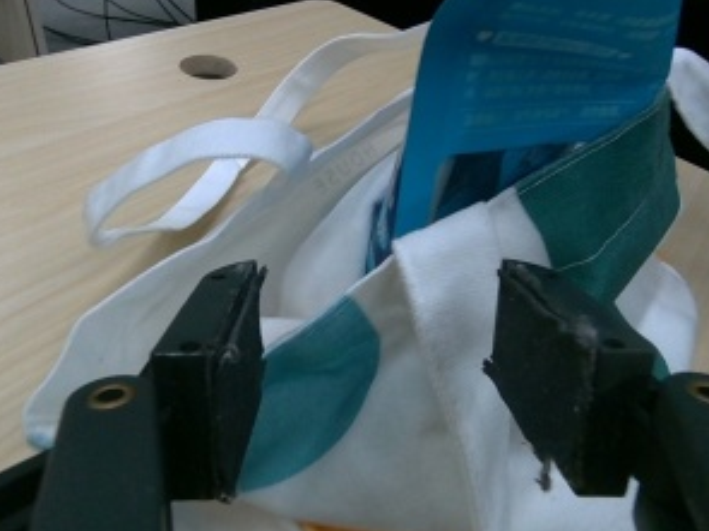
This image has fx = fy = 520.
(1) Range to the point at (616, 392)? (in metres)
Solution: 0.073m
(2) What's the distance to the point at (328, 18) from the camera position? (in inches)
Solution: 23.9in
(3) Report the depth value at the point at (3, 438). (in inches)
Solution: 7.8in
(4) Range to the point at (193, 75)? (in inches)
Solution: 17.6in
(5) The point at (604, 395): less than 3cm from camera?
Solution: No
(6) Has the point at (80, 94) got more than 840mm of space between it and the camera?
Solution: No
